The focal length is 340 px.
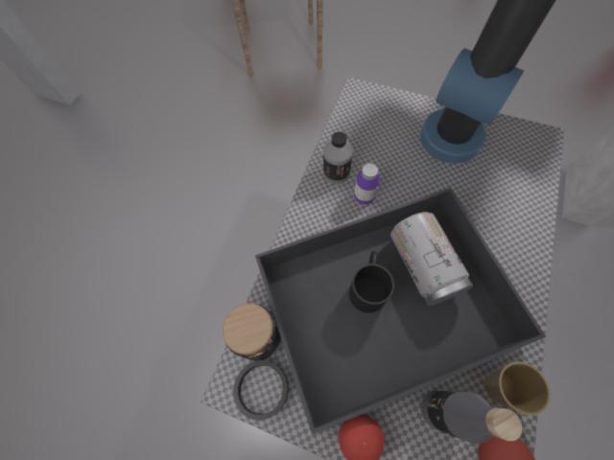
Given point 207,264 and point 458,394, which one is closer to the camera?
point 458,394

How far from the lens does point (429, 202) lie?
681 millimetres

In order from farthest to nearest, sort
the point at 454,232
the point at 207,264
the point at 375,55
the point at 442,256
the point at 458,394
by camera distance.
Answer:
the point at 375,55
the point at 207,264
the point at 454,232
the point at 442,256
the point at 458,394

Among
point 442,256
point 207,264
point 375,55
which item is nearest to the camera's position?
point 442,256

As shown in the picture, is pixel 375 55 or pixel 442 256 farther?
pixel 375 55

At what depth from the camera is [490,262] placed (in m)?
0.612

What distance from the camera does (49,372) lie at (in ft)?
4.197

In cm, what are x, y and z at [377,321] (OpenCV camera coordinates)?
(13.1, 17.1, 63.5)

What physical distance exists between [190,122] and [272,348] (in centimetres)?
150.6

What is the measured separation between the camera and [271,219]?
1.512m

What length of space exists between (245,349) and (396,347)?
274 mm

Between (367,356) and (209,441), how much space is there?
0.869m

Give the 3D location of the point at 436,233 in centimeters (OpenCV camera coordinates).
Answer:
(23.1, 0.6, 61.1)

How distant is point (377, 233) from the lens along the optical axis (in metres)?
0.709

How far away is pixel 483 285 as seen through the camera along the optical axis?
0.657 meters

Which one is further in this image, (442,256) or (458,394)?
(442,256)

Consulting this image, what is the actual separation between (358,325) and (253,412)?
235 millimetres

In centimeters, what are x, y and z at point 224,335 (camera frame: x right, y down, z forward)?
(-12.9, 16.6, 53.5)

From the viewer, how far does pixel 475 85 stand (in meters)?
0.620

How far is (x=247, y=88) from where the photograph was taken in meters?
1.848

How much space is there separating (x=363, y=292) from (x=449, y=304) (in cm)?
16.3

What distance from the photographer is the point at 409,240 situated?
2.030 feet

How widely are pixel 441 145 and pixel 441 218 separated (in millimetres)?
171
